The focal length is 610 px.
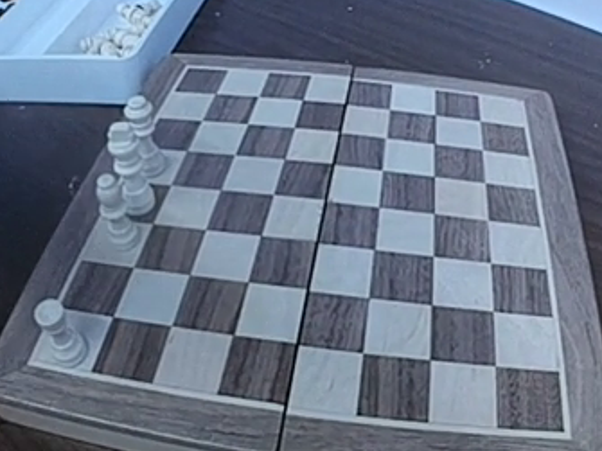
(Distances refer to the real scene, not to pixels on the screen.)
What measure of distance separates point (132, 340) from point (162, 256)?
51mm

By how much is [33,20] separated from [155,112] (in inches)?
9.82

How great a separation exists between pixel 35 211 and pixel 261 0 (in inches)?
12.34

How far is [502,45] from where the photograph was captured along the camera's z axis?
1.655 ft

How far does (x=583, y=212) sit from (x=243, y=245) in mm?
213

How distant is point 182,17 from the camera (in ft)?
1.65

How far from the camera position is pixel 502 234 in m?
0.31

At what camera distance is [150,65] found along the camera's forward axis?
1.462ft

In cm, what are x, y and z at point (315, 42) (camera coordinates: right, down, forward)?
(1.1, -15.5, 50.1)

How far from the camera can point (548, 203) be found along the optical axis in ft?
1.07

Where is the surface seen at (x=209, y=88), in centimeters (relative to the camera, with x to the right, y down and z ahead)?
(-6.3, -9.3, 40.7)

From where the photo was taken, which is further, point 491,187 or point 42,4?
point 42,4

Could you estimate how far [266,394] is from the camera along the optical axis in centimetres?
24.8

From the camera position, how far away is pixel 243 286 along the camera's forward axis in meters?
0.29

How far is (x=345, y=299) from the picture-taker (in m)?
0.28

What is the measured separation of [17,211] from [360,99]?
0.23m

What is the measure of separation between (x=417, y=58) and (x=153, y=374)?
34.3cm

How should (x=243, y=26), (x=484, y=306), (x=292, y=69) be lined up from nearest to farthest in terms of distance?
(x=484, y=306) < (x=292, y=69) < (x=243, y=26)

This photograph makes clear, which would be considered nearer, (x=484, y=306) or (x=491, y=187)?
(x=484, y=306)

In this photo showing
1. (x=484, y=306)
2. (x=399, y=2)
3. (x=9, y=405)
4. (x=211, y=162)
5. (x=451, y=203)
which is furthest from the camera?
(x=399, y=2)

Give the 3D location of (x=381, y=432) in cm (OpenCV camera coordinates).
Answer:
(3.2, 8.4, 23.5)

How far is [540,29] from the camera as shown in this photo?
1.744ft

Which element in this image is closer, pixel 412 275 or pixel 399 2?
pixel 412 275
